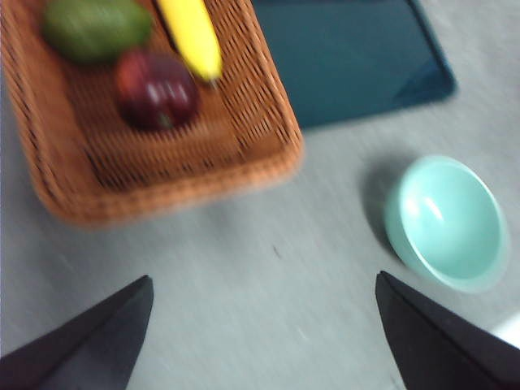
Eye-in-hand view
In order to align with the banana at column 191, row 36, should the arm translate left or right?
Left.

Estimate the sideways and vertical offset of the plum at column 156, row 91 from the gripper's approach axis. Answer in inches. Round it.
Left 3in, up 2in.

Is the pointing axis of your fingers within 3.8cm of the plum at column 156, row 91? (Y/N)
N.

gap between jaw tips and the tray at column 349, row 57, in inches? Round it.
15in.

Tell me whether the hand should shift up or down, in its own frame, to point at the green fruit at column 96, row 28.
Up.

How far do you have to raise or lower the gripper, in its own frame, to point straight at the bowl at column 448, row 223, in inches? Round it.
Down 4in.

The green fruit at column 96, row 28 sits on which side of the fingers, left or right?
Left.

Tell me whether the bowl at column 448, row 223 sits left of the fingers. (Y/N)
N.

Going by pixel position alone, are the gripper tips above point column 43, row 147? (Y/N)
N.

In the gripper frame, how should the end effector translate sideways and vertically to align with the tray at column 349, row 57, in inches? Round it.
Right 4in, up 3in.

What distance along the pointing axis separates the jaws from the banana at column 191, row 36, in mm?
235mm.

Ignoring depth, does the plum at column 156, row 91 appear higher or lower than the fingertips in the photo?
Higher.

